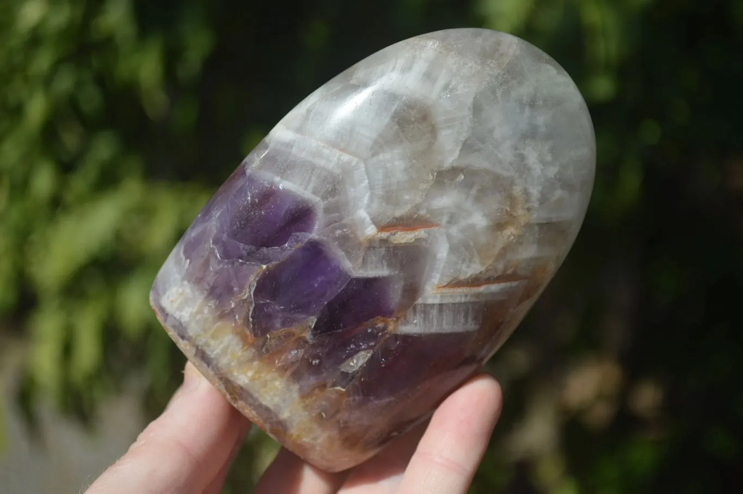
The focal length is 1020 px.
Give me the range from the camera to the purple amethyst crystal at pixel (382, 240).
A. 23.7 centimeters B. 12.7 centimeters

A

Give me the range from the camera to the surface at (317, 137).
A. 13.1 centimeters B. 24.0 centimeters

B

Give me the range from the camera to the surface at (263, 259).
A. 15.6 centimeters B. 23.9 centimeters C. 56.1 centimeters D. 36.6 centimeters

B

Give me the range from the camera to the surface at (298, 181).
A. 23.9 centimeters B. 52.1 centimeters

A

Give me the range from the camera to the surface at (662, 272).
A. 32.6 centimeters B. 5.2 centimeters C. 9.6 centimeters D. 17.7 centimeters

A

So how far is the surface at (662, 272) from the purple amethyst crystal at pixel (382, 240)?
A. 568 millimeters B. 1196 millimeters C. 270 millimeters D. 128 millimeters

D

